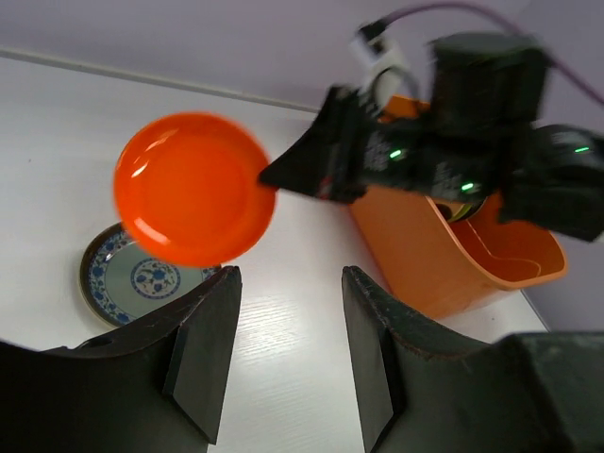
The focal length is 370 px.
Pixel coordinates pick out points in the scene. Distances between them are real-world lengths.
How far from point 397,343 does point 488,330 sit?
66.9 centimetres

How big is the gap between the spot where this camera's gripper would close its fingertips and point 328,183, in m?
0.17

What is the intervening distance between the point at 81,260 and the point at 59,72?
0.34m

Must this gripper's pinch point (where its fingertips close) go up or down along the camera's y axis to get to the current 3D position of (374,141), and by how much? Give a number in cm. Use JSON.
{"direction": "up", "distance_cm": 8.9}

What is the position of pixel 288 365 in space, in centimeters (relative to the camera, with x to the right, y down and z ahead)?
(-1.9, 15.8, 43.4)

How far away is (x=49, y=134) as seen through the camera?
0.47 metres

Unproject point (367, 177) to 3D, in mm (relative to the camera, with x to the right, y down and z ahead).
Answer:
(52, -45, 307)

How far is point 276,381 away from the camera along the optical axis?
1.364 feet

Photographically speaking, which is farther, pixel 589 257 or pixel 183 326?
pixel 589 257

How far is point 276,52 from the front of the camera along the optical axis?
701 mm

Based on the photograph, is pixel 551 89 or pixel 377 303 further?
pixel 551 89

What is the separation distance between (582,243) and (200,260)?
762mm

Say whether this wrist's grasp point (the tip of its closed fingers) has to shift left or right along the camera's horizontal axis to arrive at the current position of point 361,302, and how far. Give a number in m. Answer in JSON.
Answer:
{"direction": "right", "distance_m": 0.022}

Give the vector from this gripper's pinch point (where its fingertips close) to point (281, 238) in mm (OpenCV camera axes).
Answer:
(-28, -7, 399)

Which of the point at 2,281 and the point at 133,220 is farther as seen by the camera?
the point at 2,281

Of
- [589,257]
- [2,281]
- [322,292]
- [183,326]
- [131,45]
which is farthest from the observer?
[589,257]

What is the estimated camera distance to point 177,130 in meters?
0.35

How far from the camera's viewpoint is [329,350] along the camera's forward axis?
0.47 m

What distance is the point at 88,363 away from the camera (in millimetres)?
46

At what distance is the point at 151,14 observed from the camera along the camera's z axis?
0.57 meters

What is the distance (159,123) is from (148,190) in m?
0.06

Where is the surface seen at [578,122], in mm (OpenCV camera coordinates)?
(545, -218, 726)

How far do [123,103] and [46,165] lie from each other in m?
0.17

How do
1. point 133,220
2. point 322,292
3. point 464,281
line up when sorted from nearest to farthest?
point 133,220, point 464,281, point 322,292

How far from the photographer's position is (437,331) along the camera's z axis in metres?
0.08

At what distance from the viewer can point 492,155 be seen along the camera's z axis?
266mm

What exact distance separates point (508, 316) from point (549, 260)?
16.2 cm
